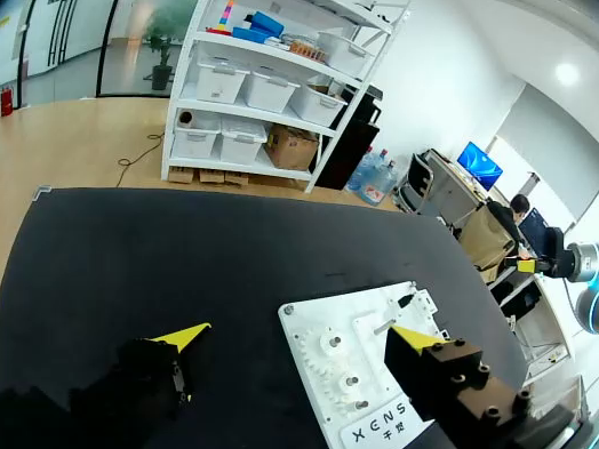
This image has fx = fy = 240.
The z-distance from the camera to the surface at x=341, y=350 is 0.8 feet.
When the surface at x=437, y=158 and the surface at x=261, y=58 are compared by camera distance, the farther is the surface at x=437, y=158.
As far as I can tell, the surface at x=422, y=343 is 0.3 feet from the camera.
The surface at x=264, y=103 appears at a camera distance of 4.4 feet.
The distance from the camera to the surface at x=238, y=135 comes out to 4.6 feet.
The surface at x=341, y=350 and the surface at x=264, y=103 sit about 4.7 feet from each other.
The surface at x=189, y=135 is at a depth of 4.2 feet.
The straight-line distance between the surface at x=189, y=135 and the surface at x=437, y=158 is 8.7 feet.
